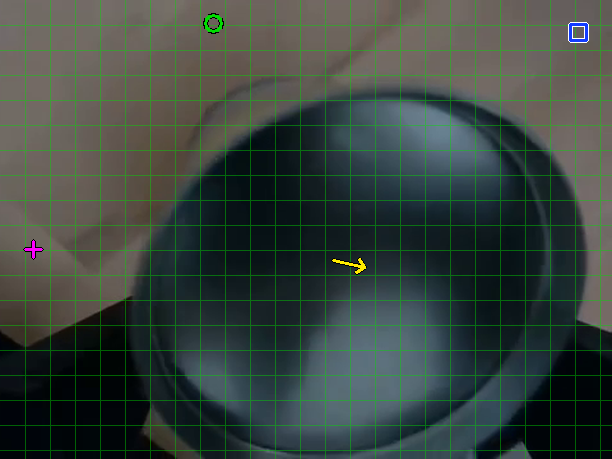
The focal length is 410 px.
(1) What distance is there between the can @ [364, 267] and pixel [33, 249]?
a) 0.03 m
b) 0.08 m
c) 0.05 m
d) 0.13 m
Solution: d
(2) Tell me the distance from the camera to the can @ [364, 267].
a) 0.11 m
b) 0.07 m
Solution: b
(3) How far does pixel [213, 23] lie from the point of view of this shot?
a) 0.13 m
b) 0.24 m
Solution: a
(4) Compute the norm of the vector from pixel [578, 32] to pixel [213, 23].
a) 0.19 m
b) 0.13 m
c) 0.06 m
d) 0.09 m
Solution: b
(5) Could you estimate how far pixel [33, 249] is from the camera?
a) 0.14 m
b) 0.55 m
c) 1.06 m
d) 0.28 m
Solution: a
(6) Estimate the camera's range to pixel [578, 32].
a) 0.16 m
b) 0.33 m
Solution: a
